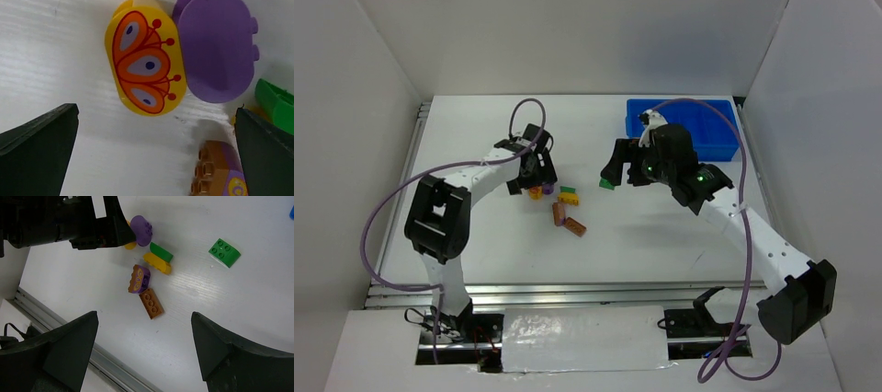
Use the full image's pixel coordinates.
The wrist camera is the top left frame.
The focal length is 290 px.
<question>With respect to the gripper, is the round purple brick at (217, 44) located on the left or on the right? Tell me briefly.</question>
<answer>My answer: right.</answer>
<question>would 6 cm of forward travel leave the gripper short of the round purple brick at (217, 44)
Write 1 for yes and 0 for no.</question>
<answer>0</answer>
